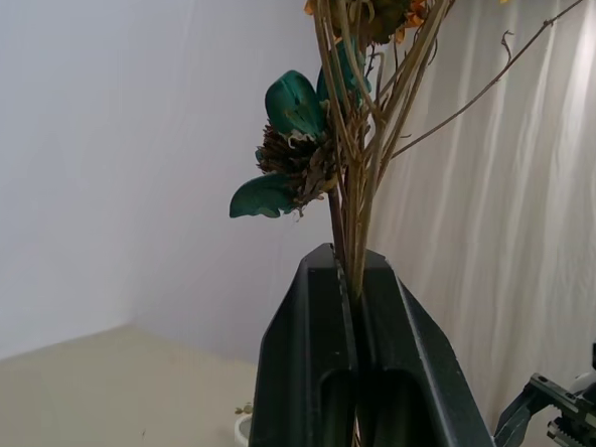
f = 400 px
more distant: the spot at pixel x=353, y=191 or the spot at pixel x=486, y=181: the spot at pixel x=486, y=181
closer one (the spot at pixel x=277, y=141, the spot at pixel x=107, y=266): the spot at pixel x=277, y=141
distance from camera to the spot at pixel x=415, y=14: 4 inches
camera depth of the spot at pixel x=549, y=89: 47 inches
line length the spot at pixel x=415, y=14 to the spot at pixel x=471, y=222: 50 inches
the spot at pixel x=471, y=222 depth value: 49 inches
